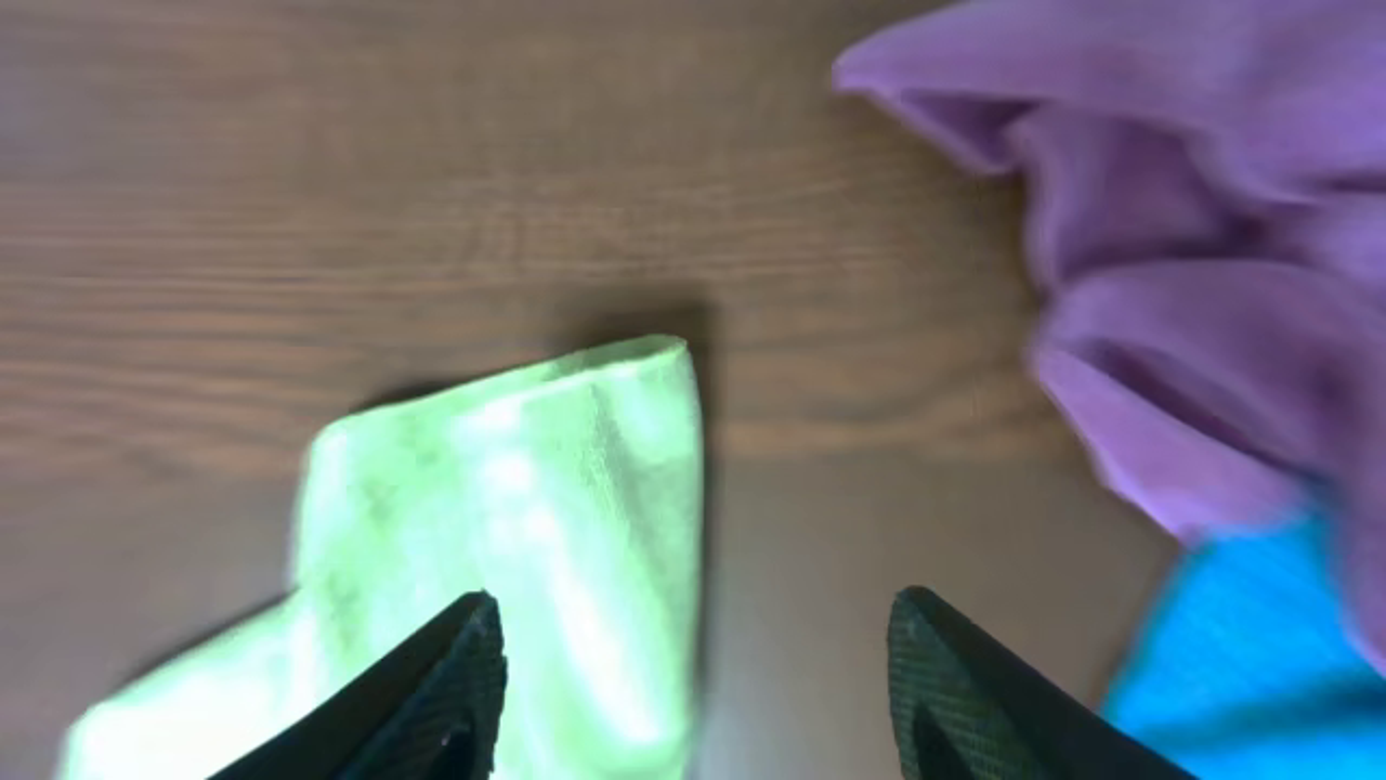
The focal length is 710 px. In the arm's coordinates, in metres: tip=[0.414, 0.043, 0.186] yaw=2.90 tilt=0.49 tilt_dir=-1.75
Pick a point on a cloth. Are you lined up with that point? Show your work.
Cloth: pixel (507, 488)
Spot straight below the gripper: (704, 500)
Gap right in the image ~ -0.084 m
Gap up in the image ~ 0.004 m
Image right, in the arm's axes = (cos(yaw), sin(yaw)) = (cos(2.90), sin(2.90)) = (-0.971, 0.239)
Image up, in the arm's axes = (-sin(yaw), cos(yaw)) = (-0.239, -0.971)
Move = gap right * image right + gap up * image up = -0.084 * (-0.971, 0.239) + 0.004 * (-0.239, -0.971) = (0.081, -0.024) m
Goal = tip + move = (0.414, 0.043) + (0.081, -0.024) = (0.495, 0.019) m
Length of the move = sqrt(0.081**2 + (-0.024)**2) = 0.084 m
Lined up (within 0.02 m)? 0.084 >= 0.02, so no
